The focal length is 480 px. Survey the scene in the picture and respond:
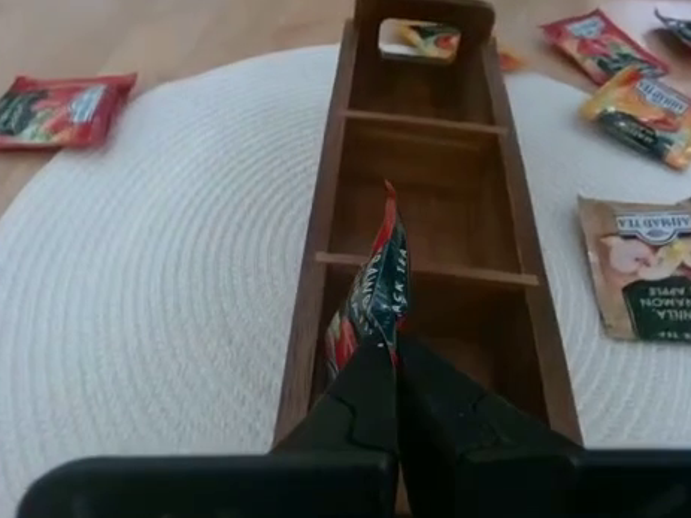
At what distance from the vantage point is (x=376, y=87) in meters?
0.259

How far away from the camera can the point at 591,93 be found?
0.306 m

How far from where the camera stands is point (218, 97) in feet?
0.912

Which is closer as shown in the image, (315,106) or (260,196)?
(260,196)

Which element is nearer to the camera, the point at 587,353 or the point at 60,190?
the point at 587,353

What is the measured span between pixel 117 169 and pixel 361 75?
133 mm

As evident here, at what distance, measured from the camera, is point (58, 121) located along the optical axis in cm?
24.9

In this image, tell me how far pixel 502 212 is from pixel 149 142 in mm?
180

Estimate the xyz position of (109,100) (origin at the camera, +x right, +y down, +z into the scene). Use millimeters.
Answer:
(-128, -86, 259)

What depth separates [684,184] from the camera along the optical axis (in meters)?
0.256

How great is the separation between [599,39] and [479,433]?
369mm

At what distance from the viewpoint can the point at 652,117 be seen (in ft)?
0.933

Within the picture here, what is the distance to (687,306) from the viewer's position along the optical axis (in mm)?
199

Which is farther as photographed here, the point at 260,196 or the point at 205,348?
the point at 260,196

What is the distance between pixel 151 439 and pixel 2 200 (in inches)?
5.61

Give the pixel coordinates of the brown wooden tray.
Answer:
(339, 166)

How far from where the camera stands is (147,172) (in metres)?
0.236

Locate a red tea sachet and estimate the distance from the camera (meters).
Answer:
[372, 287], 0.108 meters

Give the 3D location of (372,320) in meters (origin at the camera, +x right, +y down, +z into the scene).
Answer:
(0.006, 0.013, 0.102)

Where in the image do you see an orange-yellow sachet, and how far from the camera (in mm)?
[418, 36], 327 mm
